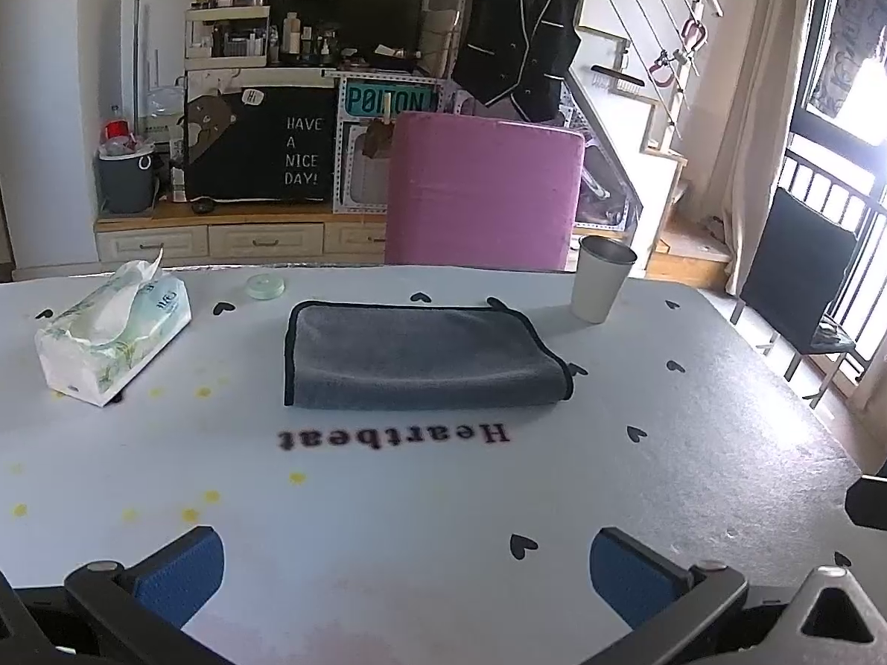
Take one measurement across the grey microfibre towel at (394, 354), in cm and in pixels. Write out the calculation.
Actual size ≈ 29.8 cm
Opposite edges: (285, 355), (555, 354)
Apparent size = √((555 − 285)² + (355 − 354)²) = 270 px
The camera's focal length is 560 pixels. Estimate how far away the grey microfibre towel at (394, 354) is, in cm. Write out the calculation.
Distance = focal length × actual size / apparent size = 560 × 29.8 / 270 = 61.8 cm
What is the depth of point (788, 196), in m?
1.467
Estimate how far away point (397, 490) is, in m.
0.473
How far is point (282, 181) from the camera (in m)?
2.098
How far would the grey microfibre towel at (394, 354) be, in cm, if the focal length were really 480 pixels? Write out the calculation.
Distance = focal length × actual size / apparent size = 480 × 29.8 / 270 = 53.0 cm
